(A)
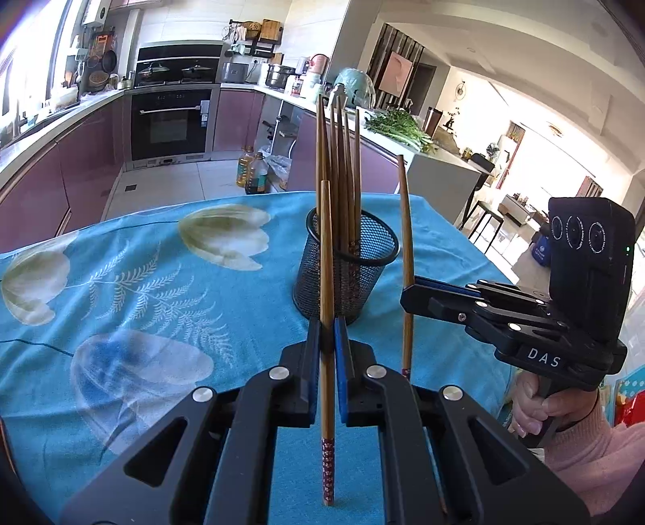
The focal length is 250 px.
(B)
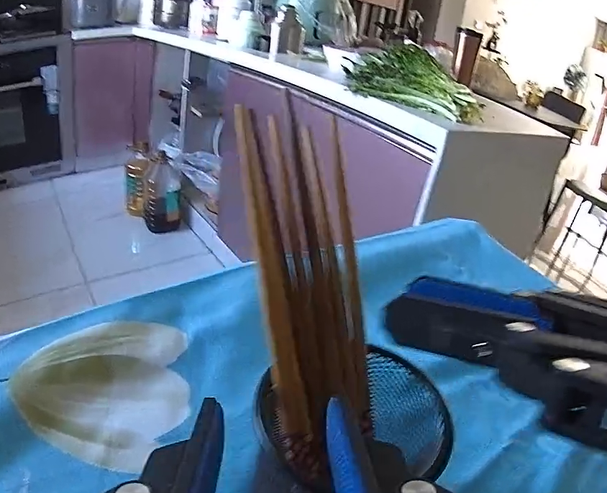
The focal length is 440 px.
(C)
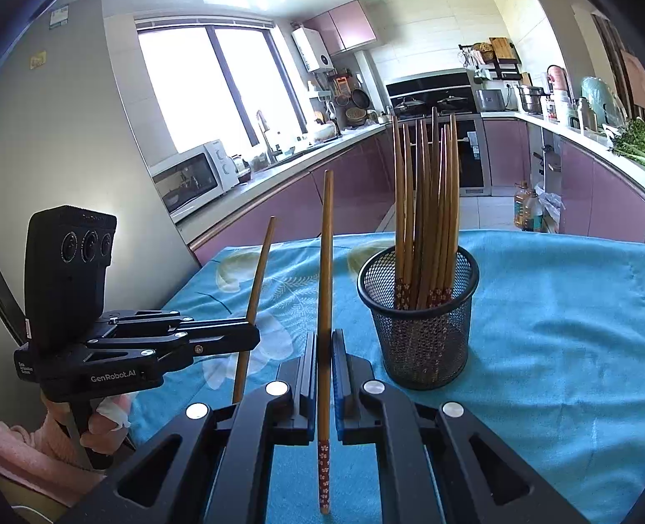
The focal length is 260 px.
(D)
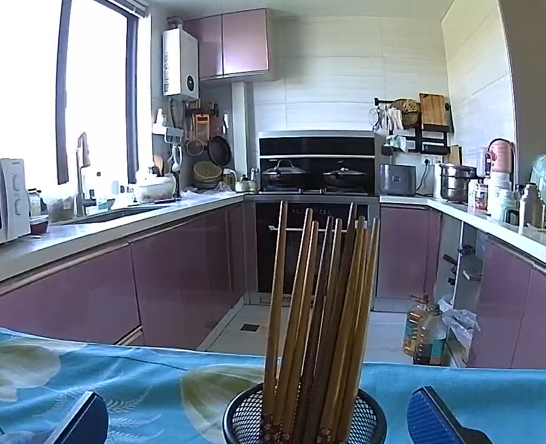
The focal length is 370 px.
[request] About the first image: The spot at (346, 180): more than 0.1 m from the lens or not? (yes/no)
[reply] Yes
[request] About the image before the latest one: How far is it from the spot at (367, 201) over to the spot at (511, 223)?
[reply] 1.103 m
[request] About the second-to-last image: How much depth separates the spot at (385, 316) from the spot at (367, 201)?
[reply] 1.595 m
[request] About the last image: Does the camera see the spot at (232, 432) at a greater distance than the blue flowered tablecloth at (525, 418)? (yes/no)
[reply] No
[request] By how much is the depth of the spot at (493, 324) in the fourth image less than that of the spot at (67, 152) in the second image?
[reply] 0.953 m
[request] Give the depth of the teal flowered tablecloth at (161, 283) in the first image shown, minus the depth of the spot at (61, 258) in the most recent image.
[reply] -0.622 m
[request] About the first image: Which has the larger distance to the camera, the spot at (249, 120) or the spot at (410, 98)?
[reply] The spot at (410, 98)
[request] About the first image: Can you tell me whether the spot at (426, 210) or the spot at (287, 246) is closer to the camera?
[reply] The spot at (287, 246)
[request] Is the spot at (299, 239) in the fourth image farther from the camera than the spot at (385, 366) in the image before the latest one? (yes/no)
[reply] Yes
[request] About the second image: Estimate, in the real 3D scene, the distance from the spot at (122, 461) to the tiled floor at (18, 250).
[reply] 1.665 m
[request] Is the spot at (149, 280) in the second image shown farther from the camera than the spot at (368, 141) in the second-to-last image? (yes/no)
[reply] No
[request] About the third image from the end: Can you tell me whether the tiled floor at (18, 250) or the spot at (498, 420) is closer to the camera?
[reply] The spot at (498, 420)
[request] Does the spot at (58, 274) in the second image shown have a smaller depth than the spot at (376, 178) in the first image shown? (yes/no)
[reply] No
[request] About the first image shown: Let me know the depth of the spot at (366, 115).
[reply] 0.929 m
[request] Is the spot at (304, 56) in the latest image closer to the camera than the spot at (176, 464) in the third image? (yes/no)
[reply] No
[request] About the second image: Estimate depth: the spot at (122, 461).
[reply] 0.231 m
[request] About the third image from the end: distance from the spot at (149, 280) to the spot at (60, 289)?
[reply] 0.333 m
